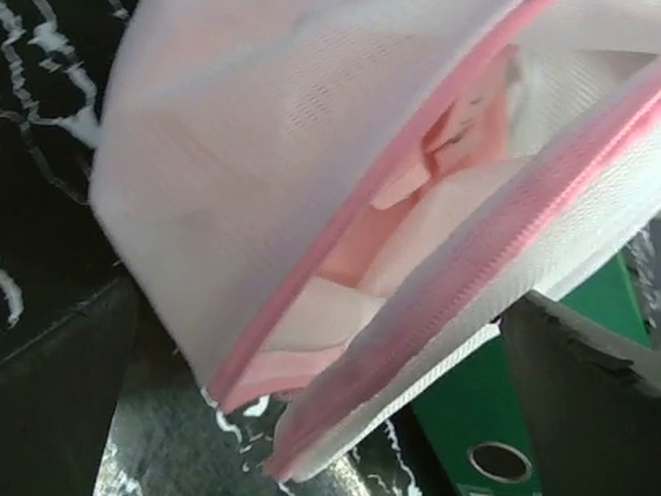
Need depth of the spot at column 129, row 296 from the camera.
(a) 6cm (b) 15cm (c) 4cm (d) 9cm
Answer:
b
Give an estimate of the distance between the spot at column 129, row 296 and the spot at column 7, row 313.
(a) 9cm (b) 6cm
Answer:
b
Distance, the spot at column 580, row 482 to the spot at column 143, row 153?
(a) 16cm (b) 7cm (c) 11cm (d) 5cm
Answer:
c
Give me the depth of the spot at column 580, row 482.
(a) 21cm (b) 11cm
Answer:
b
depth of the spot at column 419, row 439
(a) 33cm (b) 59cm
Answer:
a
